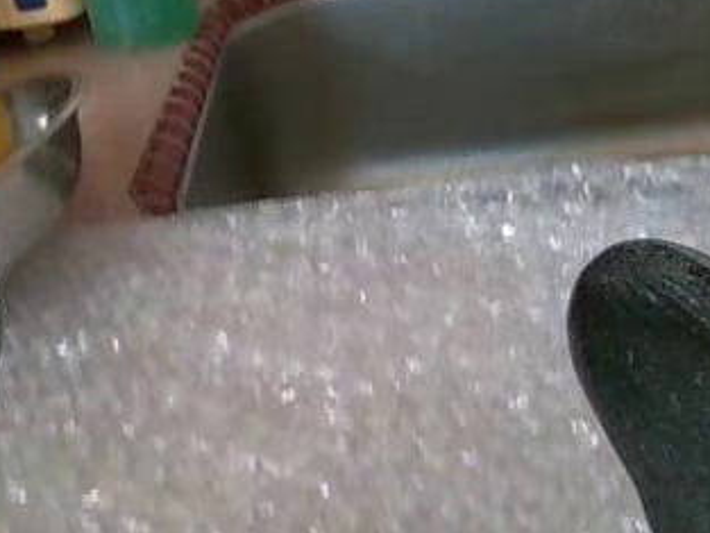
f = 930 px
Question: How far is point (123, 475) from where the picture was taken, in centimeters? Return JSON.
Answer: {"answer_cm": 19.8}

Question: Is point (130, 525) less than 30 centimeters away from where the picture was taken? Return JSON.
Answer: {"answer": true}

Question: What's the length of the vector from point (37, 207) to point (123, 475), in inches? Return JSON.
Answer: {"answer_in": 3.3}

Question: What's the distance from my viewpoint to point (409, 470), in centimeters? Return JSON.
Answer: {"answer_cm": 19.2}

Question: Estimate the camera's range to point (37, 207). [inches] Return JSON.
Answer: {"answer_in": 9.5}

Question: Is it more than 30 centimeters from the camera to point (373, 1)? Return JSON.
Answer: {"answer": true}

